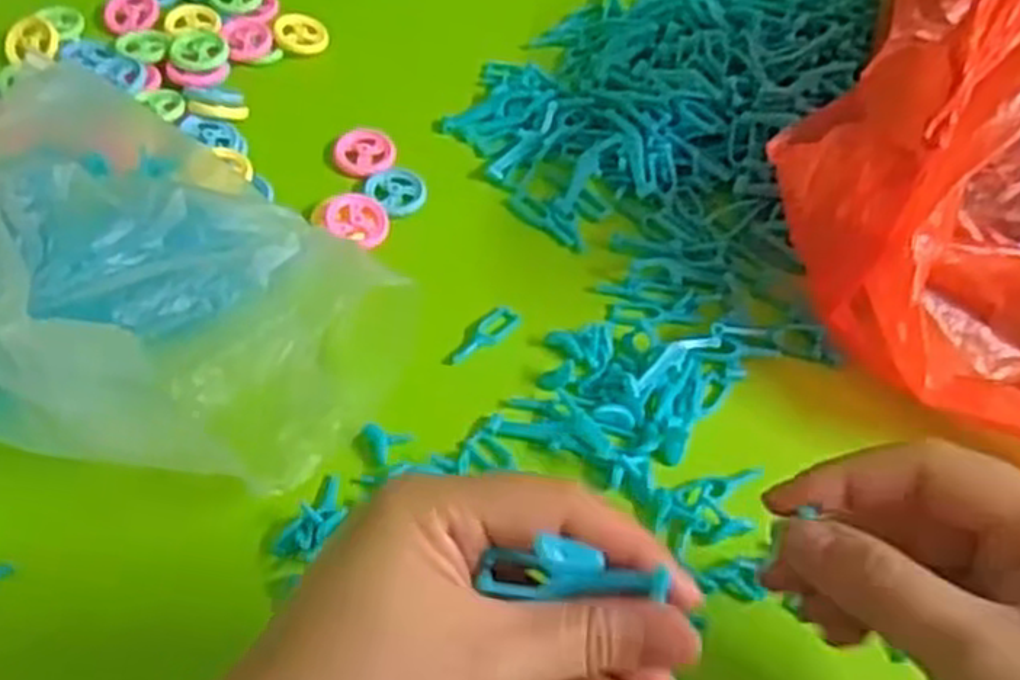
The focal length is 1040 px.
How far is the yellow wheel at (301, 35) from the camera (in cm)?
54.7
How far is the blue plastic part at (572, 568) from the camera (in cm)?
27.4
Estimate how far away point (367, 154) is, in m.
0.504
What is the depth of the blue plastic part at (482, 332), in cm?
44.9
